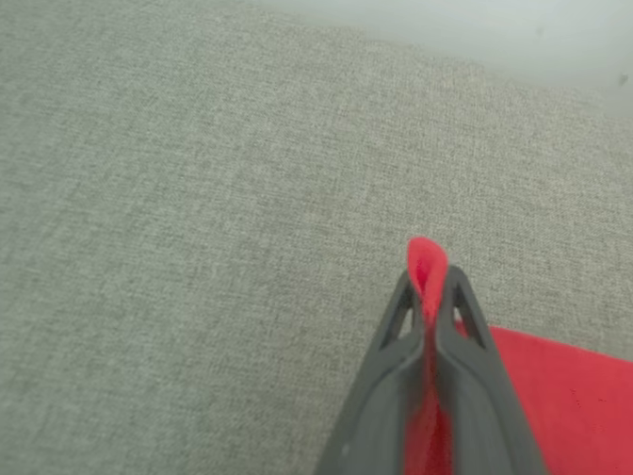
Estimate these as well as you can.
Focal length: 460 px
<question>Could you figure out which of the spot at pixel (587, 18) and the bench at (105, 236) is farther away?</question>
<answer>The spot at pixel (587, 18) sits farther back.</answer>
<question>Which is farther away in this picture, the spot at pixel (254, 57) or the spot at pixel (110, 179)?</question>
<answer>It would be the spot at pixel (254, 57).</answer>
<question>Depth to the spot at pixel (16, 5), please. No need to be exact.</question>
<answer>Depth: 215 millimeters.</answer>
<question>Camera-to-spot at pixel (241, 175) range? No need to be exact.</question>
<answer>Its depth is about 158 millimeters.</answer>
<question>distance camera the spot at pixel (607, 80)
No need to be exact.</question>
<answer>Approximately 339 millimeters.</answer>
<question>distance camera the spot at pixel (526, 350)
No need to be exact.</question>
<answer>117 millimeters from the camera.</answer>
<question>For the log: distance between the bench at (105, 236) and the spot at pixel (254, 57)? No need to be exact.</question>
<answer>Best guess: 94 millimeters.</answer>
